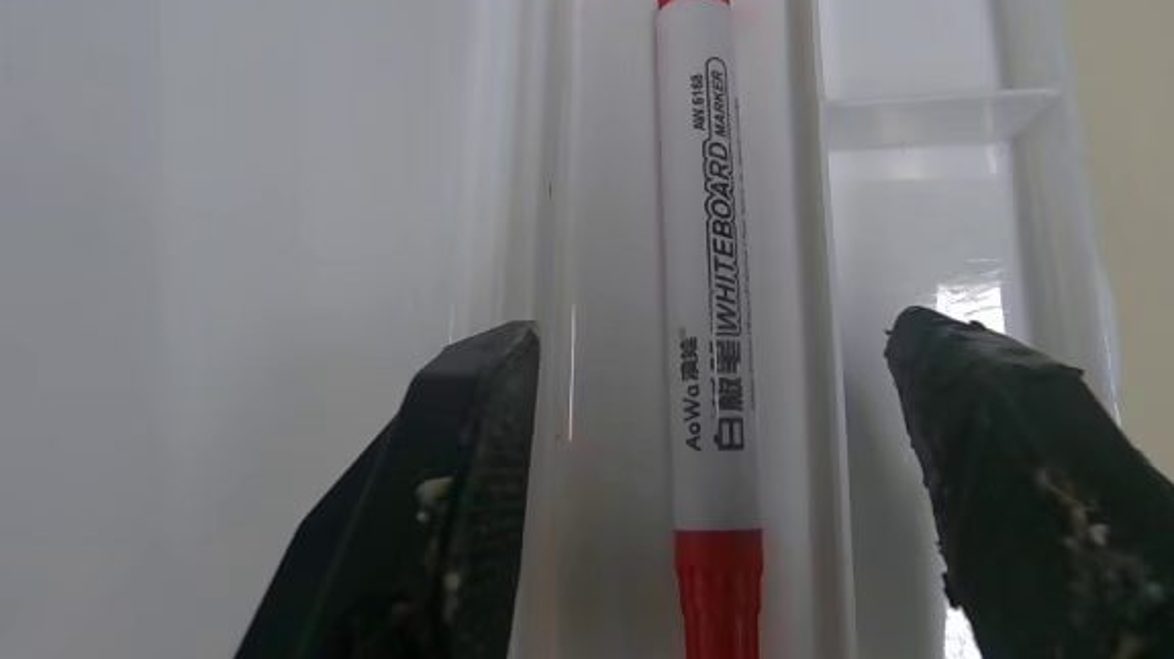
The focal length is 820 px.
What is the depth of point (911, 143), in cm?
14.4
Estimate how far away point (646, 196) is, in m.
0.15
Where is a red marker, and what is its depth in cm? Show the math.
Pixel: (705, 241)
Endpoints: (669, 364), (752, 360)
Size in pixels = √((752 − 669)² + (364 − 360)²) = 83 px
Real size ≈ 1.3 cm
Distance = focal length × real size / size in pixels = 820 × 1.3 / 83 = 12.8 cm
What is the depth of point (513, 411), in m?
0.10
